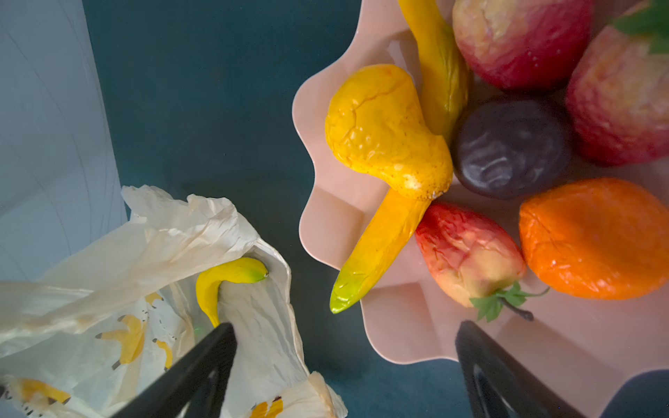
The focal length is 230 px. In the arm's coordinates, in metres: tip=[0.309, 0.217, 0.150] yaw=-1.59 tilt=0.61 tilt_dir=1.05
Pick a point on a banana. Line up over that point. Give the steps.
Banana: at (376, 254)
Going straight down, the gripper lands at: (407, 255)
Offset right in the picture ≈ -0.013 m
Offset up in the picture ≈ 0.008 m
Picture right, in the arm's axes = (cos(yaw), sin(yaw)) = (cos(-1.59), sin(-1.59)) = (-0.019, -1.000)
Picture up, in the arm's axes = (-sin(yaw), cos(yaw)) = (1.000, -0.019)
Move = offset right × picture right + offset up × picture up = -0.013 × (-0.019, -1.000) + 0.008 × (1.000, -0.019) = (0.008, 0.013) m
Goal = tip + move = (0.309, 0.217) + (0.008, 0.013) = (0.317, 0.230) m
Length of the move = √(0.008² + 0.013²) = 0.015 m
Lined up to begin with (within 0.02 m)? 0.015 < 0.02, so yes
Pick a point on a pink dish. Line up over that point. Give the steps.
Pink dish: at (325, 224)
Going straight down, the gripper lands at: (407, 255)
Offset right in the picture ≈ -0.062 m
Offset up in the picture ≈ 0.019 m
Picture right, in the arm's axes = (cos(yaw), sin(yaw)) = (cos(-1.59), sin(-1.59)) = (-0.019, -1.000)
Picture up, in the arm's axes = (-sin(yaw), cos(yaw)) = (1.000, -0.019)
Move = offset right × picture right + offset up × picture up = -0.062 × (-0.019, -1.000) + 0.019 × (1.000, -0.019) = (0.020, 0.062) m
Goal = tip + move = (0.309, 0.217) + (0.020, 0.062) = (0.329, 0.279) m
Length of the move = √(0.020² + 0.062²) = 0.065 m
Lined up to begin with (within 0.02 m)? 0.065 ≥ 0.02, so no
